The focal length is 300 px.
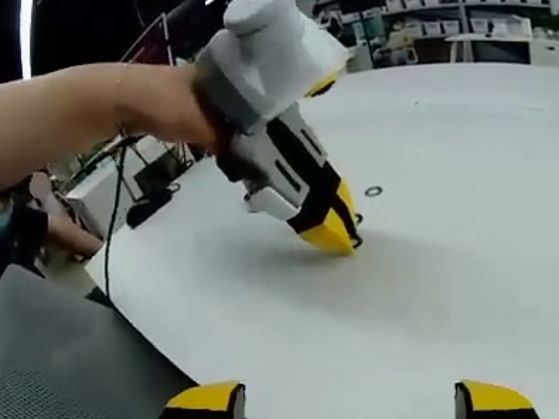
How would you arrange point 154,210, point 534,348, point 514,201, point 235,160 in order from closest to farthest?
point 534,348 < point 235,160 < point 514,201 < point 154,210

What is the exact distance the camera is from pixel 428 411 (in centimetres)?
11.3

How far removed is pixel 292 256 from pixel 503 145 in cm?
29.9

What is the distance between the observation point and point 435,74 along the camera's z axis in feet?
2.50

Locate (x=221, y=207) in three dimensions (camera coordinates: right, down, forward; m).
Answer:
(-0.086, -0.005, 0.438)

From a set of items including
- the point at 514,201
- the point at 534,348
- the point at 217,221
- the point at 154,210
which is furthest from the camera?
the point at 154,210

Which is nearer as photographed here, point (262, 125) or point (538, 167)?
point (262, 125)

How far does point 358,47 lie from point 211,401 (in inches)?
165.88

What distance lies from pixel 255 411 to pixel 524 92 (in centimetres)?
71.3

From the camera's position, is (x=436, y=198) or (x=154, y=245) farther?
(x=154, y=245)

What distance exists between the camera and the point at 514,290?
0.14 metres

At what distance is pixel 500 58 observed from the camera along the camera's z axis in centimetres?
287.3

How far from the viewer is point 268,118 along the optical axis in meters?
0.17

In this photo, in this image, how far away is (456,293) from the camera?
0.17 metres

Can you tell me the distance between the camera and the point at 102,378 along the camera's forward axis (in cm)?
23.2

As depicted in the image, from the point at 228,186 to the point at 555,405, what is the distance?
1.638ft

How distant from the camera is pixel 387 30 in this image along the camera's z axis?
376.9cm

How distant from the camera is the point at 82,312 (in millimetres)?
368

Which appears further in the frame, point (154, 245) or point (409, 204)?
point (154, 245)

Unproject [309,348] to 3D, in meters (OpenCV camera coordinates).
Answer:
(0.018, 0.092, 0.181)

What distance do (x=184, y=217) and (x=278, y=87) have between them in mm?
362

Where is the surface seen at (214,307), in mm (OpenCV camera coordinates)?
(-61, 87, 257)

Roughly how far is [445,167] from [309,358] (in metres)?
0.26
